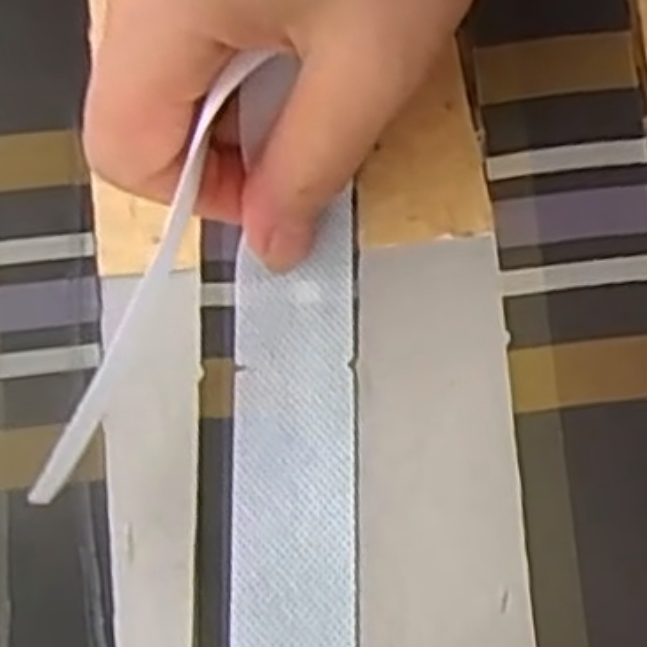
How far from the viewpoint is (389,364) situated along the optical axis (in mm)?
251

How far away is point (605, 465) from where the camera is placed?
0.753ft

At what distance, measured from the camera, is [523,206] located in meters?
0.247

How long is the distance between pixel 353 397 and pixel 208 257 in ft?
0.153

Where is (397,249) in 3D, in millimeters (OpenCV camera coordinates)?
(17, -16, 258)

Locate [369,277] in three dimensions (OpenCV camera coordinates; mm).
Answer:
(11, -10, 257)

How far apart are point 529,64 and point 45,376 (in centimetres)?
12.9

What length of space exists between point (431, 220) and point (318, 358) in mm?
41

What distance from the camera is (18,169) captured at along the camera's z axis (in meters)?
0.274

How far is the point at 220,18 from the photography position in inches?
8.18

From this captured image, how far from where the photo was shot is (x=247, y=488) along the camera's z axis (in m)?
0.245

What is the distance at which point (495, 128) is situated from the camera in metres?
0.254

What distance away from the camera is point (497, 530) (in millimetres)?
238

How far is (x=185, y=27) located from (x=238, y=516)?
3.94 inches

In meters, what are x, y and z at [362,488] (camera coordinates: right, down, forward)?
(0.009, 0.036, 0.246)

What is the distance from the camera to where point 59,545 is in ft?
0.813
